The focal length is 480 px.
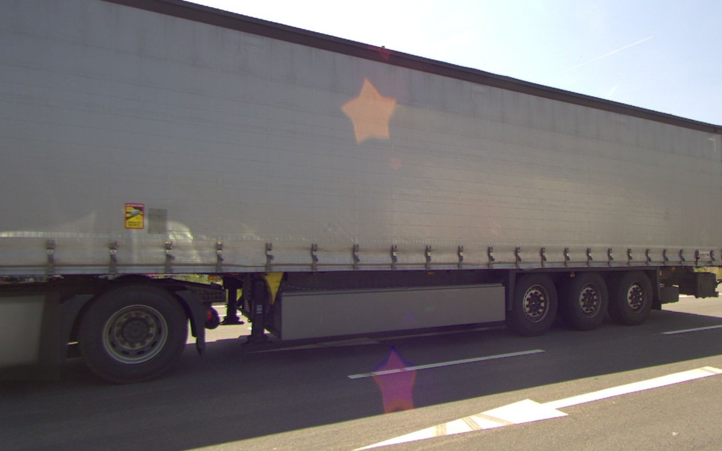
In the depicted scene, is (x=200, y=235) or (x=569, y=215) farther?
(x=569, y=215)

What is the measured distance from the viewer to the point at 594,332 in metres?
7.54

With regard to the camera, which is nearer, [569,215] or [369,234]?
[369,234]

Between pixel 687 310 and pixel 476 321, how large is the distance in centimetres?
558

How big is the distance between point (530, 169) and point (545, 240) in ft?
3.81

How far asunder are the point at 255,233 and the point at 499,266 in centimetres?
421

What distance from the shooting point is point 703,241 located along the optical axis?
31.6 feet

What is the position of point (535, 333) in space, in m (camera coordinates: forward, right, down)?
(7.54, 2.86, 1.69)

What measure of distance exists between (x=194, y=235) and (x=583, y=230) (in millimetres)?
6270

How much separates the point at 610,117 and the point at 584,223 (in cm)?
200

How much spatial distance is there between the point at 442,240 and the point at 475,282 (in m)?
0.82

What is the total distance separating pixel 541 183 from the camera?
761cm

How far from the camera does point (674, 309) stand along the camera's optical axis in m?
10.2

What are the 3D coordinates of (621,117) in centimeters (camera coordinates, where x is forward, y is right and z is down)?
(848, 483, -191)

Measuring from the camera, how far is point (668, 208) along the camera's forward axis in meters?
9.15

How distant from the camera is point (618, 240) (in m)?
8.49

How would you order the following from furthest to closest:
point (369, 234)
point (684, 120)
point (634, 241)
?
point (684, 120) → point (634, 241) → point (369, 234)

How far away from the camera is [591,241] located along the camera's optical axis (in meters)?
8.13

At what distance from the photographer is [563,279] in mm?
7903

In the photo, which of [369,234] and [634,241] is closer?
[369,234]

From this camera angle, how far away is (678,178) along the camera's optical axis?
30.3ft

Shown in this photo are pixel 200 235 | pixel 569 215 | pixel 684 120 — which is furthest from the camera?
pixel 684 120

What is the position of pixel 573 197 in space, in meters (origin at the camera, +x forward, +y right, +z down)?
(7.97, 3.68, -0.47)
